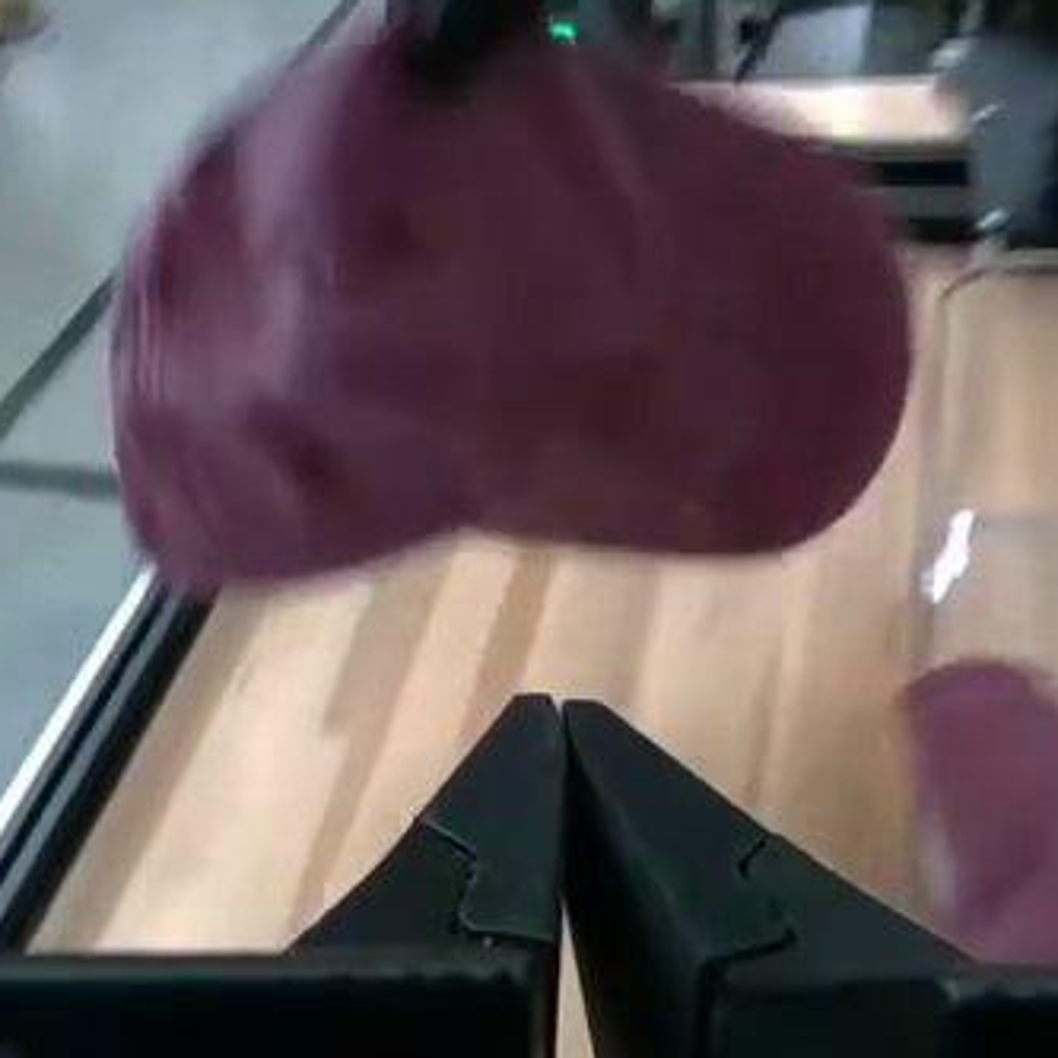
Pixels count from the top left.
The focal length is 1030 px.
Prompt: Please tell me how long the maroon hat at (x=516, y=306) is.
Response: Estimated 19.1 cm.

Prompt: What gripper opening do I need for the maroon hat at (x=516, y=306)?
Response: Around 10.8 cm, I'd say.

